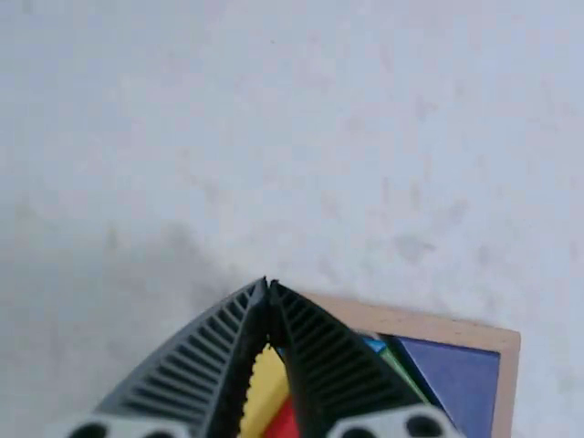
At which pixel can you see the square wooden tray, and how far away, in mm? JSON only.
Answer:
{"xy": [430, 320], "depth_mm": 162}

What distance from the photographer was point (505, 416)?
6.42 inches

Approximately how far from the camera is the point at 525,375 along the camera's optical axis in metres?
0.173

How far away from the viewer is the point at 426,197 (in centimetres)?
17.2

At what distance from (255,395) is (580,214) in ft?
0.541

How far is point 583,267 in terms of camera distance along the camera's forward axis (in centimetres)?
18.6

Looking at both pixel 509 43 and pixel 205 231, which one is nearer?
pixel 205 231

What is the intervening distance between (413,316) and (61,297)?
12.6 cm

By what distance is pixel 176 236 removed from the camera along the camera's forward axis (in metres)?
0.146

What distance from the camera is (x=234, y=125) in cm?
15.6

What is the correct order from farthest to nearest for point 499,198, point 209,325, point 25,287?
point 499,198, point 25,287, point 209,325

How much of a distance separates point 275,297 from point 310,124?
78 mm

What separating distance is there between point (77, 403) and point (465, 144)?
0.177 m

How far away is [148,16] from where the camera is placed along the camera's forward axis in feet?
0.503

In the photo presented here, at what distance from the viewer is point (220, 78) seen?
6.18 inches

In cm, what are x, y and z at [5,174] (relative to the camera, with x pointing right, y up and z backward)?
(-9.4, 1.5, -13.6)

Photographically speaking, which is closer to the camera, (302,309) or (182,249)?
(302,309)

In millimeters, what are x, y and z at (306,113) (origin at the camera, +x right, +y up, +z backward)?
(6, 43, -164)
